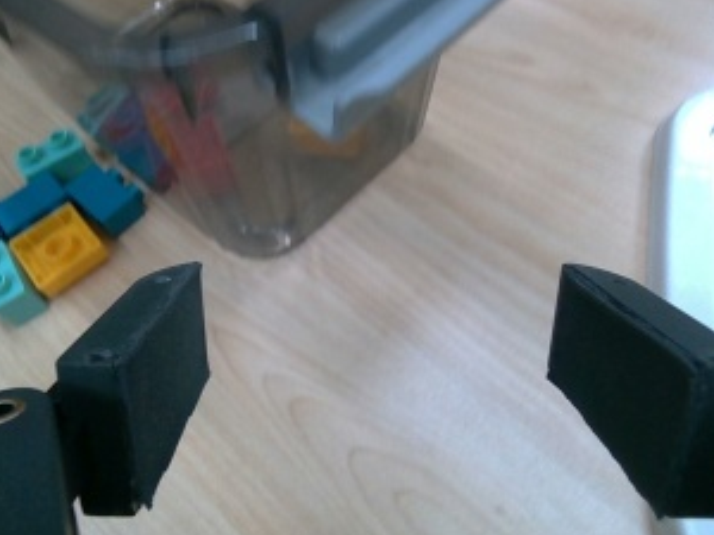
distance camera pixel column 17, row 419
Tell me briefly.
Pixel column 17, row 419 lies at roughly 6.0 centimetres from the camera.
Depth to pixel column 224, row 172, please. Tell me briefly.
Looking through the camera, pixel column 224, row 172 is about 16.3 centimetres away.
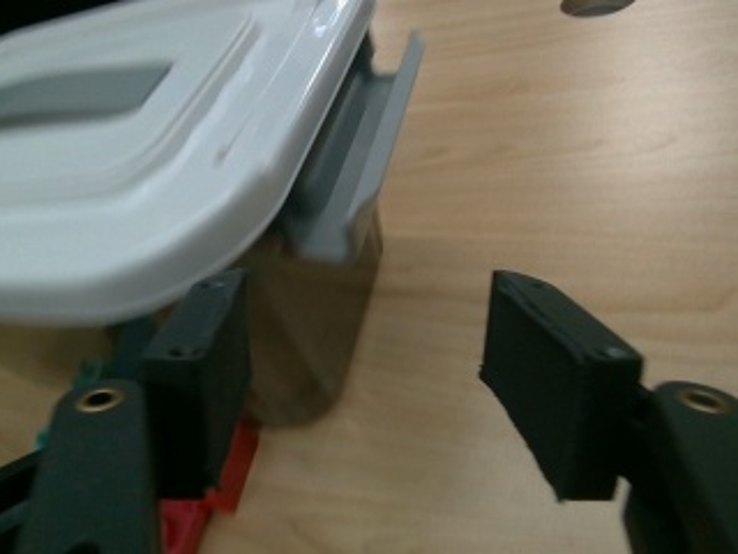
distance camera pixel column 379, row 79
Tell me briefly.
Pixel column 379, row 79 lies at roughly 17.5 centimetres from the camera.
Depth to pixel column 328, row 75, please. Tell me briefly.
Looking through the camera, pixel column 328, row 75 is about 15.1 centimetres away.
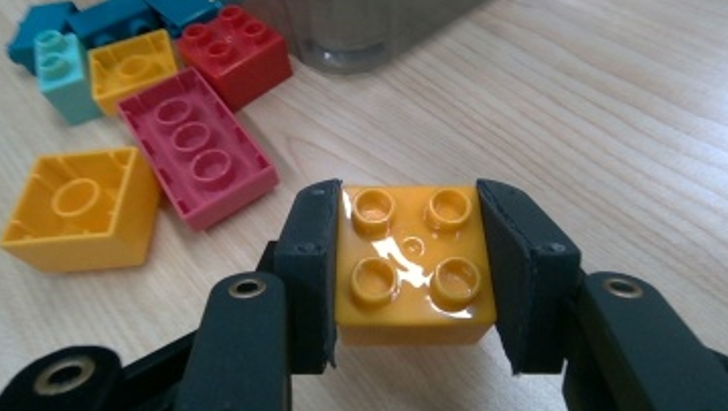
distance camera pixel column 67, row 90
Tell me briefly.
Pixel column 67, row 90 lies at roughly 16.3 centimetres from the camera.
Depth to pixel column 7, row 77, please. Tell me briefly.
Looking through the camera, pixel column 7, row 77 is about 19.5 centimetres away.
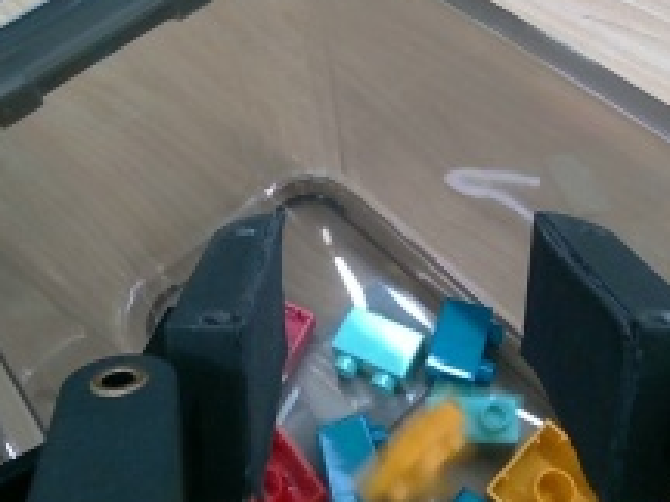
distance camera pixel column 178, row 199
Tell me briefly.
Pixel column 178, row 199 lies at roughly 31.0 centimetres from the camera.
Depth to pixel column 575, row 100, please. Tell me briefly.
Looking through the camera, pixel column 575, row 100 is about 17.5 centimetres away.
